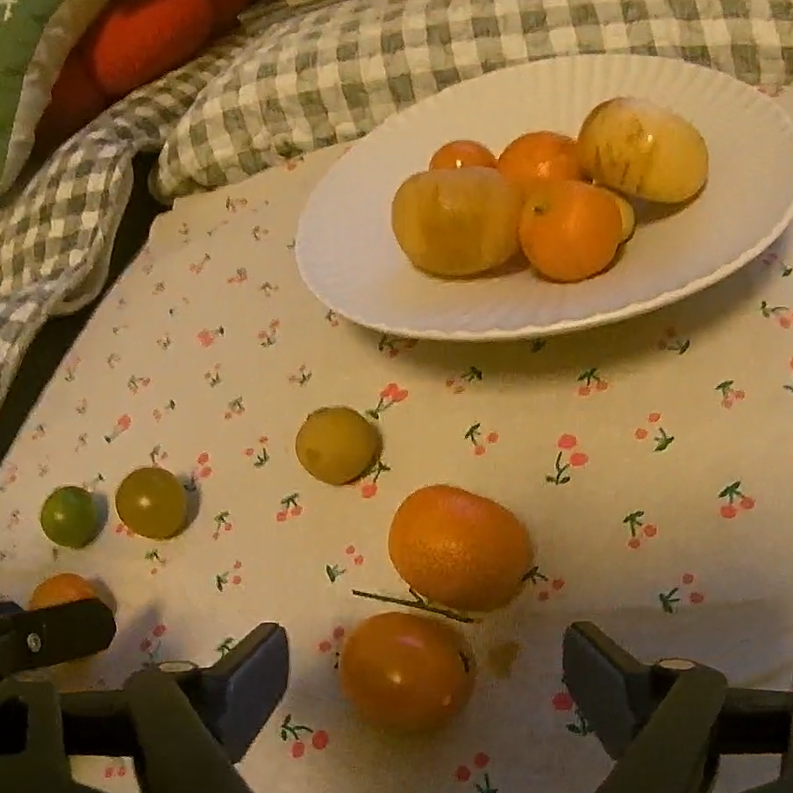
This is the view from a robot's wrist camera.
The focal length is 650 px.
The real width of the mandarin is roughly 4.0 centimeters.
The vector from the white ridged paper plate @ (392,292) to the mandarin @ (459,546) has a length of 11.2 centimeters.
